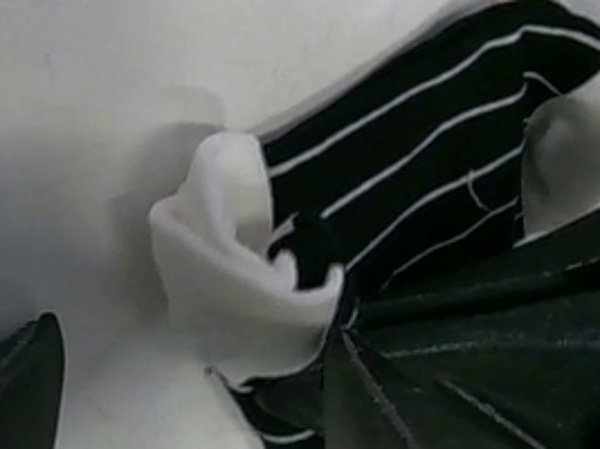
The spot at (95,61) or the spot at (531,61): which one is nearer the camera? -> The spot at (95,61)
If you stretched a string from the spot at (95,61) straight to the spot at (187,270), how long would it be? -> 37 millimetres
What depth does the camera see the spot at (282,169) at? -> 170 millimetres
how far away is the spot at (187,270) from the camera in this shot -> 146 millimetres
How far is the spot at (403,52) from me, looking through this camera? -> 203 millimetres
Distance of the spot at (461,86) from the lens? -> 201 millimetres
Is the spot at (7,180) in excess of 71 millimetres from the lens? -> Yep
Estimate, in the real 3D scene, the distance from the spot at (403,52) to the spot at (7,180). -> 103 millimetres
